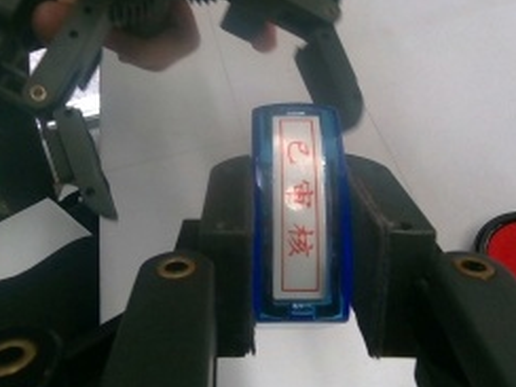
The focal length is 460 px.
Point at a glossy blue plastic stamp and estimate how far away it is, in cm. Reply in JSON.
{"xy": [301, 237], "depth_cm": 9.3}
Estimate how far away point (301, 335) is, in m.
0.244
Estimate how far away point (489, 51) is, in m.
0.363
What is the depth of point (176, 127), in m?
0.350
